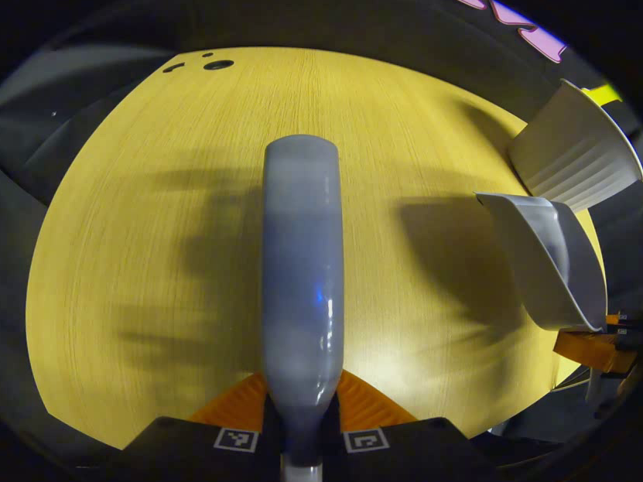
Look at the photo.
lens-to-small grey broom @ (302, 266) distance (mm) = 106
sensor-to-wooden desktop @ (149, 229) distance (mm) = 156
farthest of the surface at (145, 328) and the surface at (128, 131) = surface at (128, 131)
